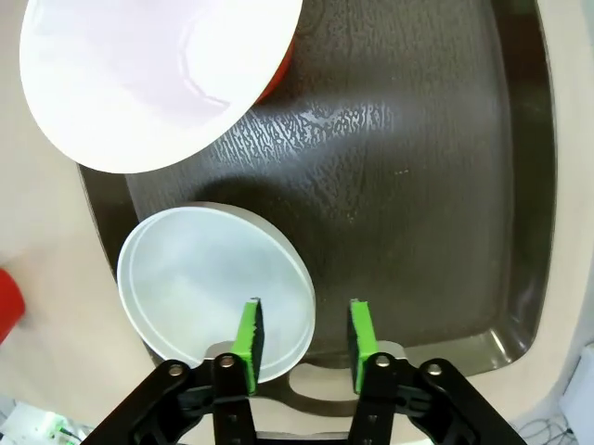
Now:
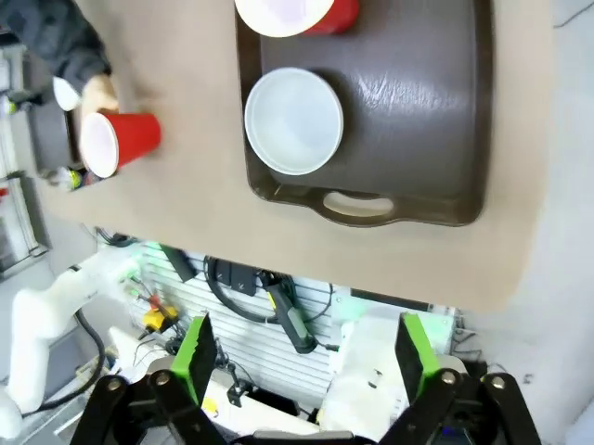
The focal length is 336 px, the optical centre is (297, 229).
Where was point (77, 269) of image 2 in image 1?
[2, 434]
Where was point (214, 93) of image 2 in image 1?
[67, 239]
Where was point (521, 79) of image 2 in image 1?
[571, 137]
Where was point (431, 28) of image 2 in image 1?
[436, 68]
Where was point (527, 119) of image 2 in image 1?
[578, 194]
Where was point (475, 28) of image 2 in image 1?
[507, 61]
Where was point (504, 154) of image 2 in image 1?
[550, 252]
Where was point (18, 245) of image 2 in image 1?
out of view
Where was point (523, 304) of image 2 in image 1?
hidden
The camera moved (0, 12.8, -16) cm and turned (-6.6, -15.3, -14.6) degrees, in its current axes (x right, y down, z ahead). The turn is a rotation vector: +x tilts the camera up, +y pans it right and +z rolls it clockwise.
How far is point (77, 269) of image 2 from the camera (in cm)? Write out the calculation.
Same point in image 1: (2, 434)
Lens distortion: too large to triangulate
Depth ≈ 81.0 cm
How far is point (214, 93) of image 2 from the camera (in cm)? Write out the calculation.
Same point in image 1: (67, 239)
Lens distortion: too large to triangulate
Depth ≈ 42.9 cm
